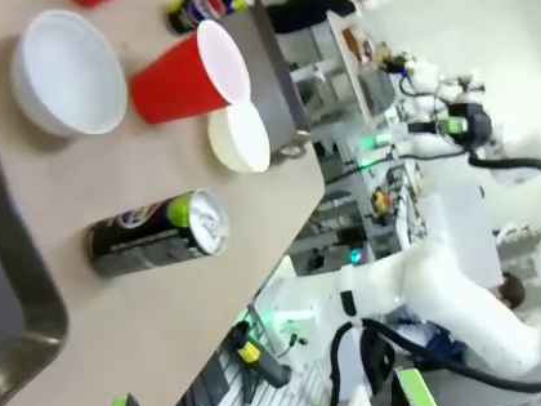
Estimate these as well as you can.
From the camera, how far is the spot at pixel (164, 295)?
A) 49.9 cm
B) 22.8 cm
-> A)
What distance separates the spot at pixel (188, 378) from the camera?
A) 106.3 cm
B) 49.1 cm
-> B)
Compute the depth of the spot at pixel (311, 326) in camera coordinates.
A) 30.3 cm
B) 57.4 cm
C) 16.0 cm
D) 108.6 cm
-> D)
